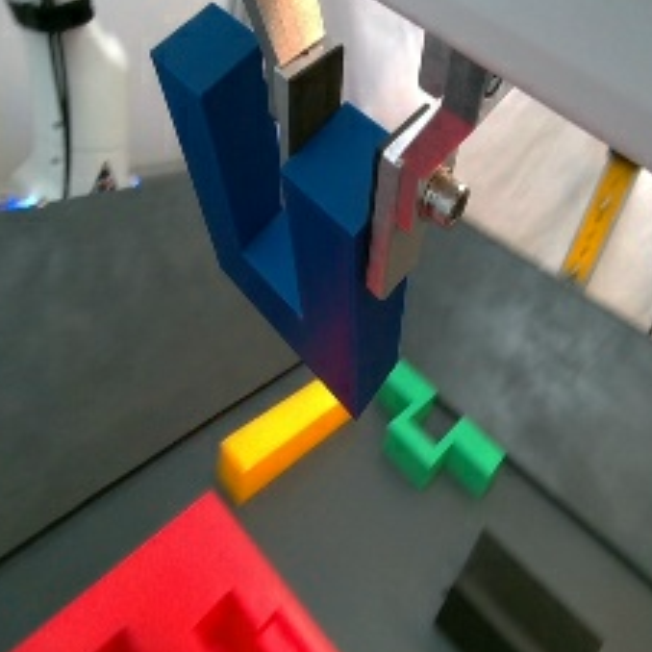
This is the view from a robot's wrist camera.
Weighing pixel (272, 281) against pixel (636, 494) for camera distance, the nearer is pixel (272, 281).
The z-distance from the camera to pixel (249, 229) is 20.0cm.
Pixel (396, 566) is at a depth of 44.7cm.
